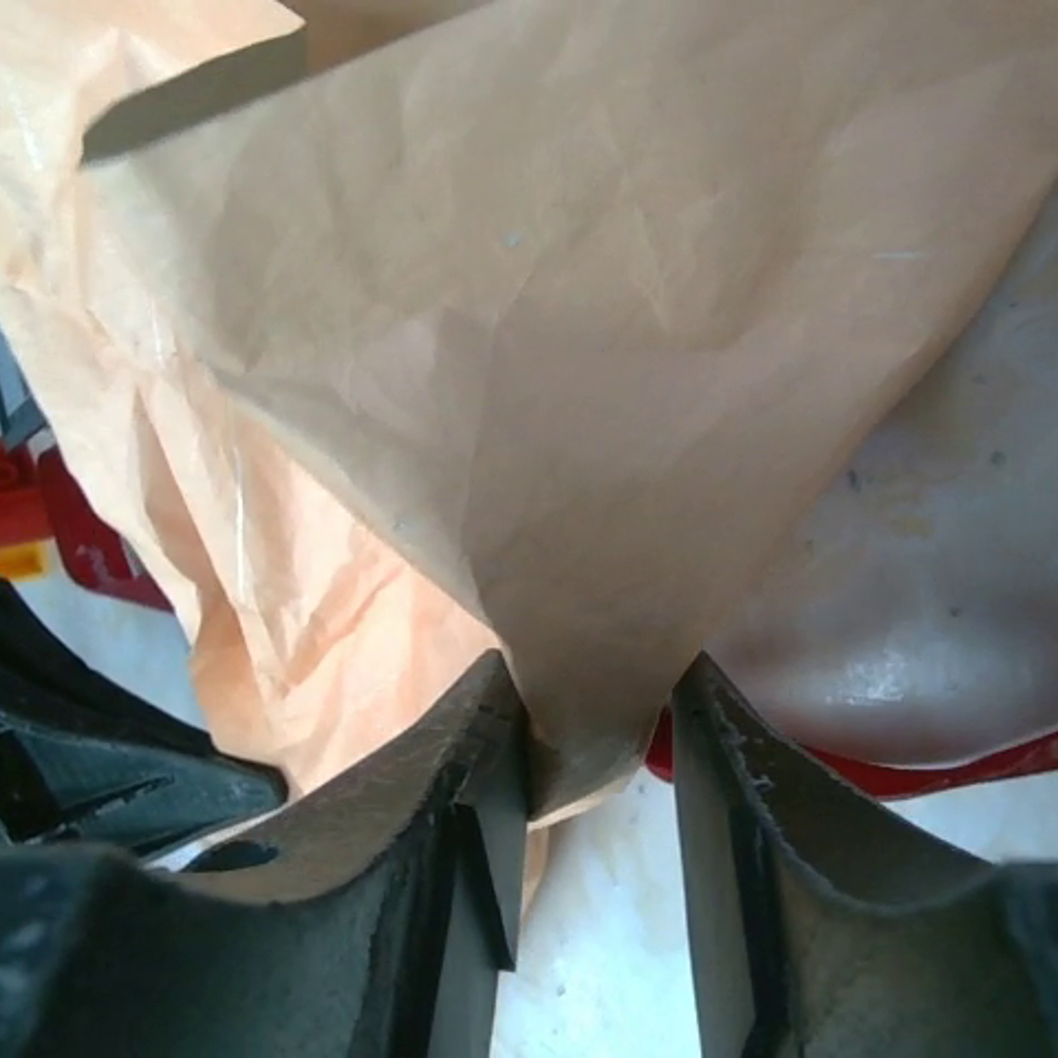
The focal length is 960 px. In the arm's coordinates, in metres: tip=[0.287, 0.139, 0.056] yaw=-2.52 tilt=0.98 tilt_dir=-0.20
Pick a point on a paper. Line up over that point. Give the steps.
Paper: pixel (571, 258)
Spot straight below the gripper: (767, 610)
Gap right in the picture ≈ 0.032 m (measured parallel to the ground, though from here the point appears left of the landing spot)
Gap up in the picture ≈ 0.058 m
Picture right, in the arm's axes = (cos(yaw), sin(yaw)) = (cos(-2.52), sin(-2.52)) = (-0.813, -0.582)
Picture up, in the arm's axes = (-sin(yaw), cos(yaw)) = (0.582, -0.813)
Move = gap right · picture right + gap up · picture up = 0.032 · (-0.813, -0.582) + 0.058 · (0.582, -0.813) = (0.008, -0.066) m
New position = tip + move = (0.287, 0.139) + (0.008, -0.066) = (0.295, 0.073) m
Distance to move = √(0.008² + (-0.066)²) = 0.066 m
Already lined up (within 0.02 m)? 0.066 ≥ 0.02, so no
